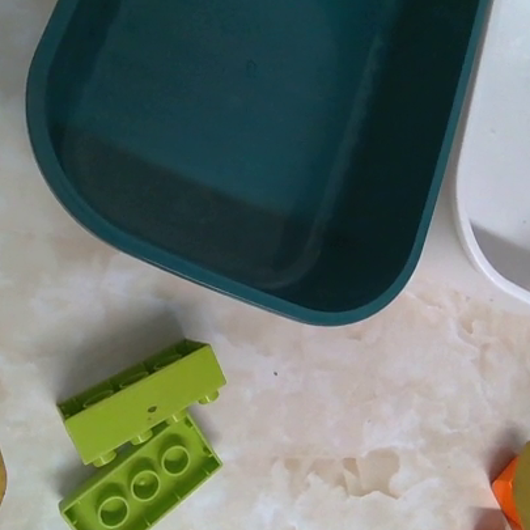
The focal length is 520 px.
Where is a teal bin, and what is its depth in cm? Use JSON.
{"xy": [242, 115], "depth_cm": 25.7}
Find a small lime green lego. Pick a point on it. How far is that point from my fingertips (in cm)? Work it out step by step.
Where the fingertips would meet: at (260, 461), depth: about 9.4 cm
Small lime green lego: at (117, 412), depth: about 19.7 cm
Ahead = object depth - fingertip depth = 19.7 - 9.4 = 10.3 cm
Right of the fingertips: about -5.4 cm
Down from the fingertips: about 1.9 cm
Straight-line distance = sqrt(ahead^2 + right^2 + down^2) = sqrt(10.3^2 + (-5.4)^2 + 1.9^2) = 11.8 cm
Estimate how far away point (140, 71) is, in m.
0.236
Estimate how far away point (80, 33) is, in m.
0.191
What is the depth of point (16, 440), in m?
0.209
